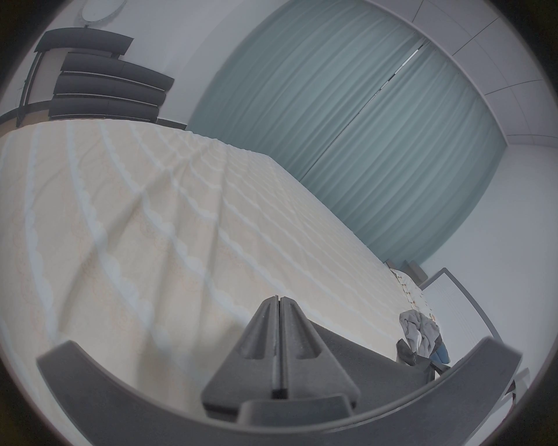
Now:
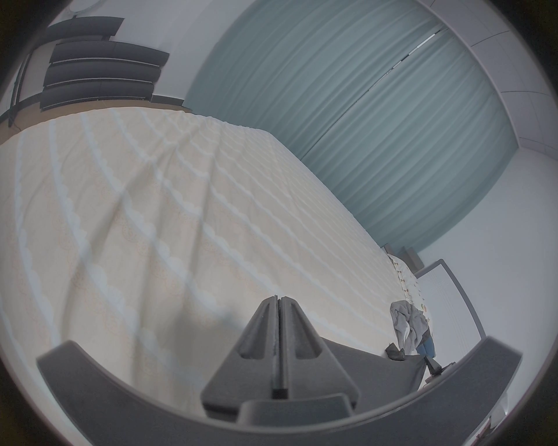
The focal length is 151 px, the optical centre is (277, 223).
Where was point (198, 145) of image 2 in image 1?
[208, 162]
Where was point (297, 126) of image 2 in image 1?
[295, 150]
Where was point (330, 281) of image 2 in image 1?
[339, 289]
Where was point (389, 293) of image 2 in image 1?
[396, 305]
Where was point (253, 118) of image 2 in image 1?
[253, 143]
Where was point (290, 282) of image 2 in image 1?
[302, 288]
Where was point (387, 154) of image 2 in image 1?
[381, 172]
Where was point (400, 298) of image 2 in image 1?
[408, 308]
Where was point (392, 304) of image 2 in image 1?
[401, 314]
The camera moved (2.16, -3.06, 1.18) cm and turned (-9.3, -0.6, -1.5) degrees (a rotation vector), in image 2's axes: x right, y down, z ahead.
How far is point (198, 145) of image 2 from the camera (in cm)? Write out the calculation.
In image 1: (208, 162)
Lens distortion: too large to triangulate
Estimated depth ≈ 32.9 cm
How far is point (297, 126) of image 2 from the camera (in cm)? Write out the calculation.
In image 1: (295, 150)
Lens distortion: too large to triangulate
Estimated depth ≈ 122.5 cm
